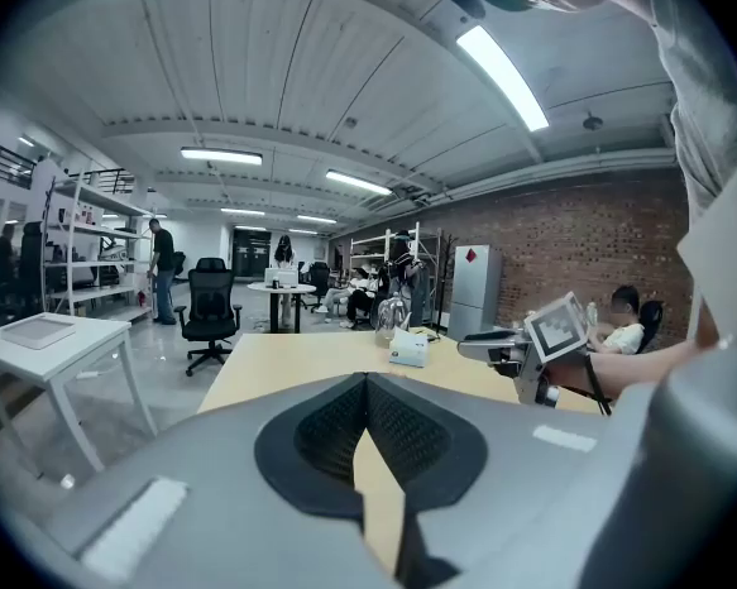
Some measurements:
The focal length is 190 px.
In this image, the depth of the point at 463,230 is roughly 3.07 m.
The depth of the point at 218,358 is 1.48 m.
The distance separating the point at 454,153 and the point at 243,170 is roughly 3.63 m.
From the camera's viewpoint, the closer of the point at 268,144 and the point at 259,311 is the point at 268,144.
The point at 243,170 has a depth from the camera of 2.74 m.
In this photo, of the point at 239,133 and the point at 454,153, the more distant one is the point at 454,153.
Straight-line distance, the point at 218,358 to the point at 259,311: 2.26 m.
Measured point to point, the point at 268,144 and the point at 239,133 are 0.40 m apart.
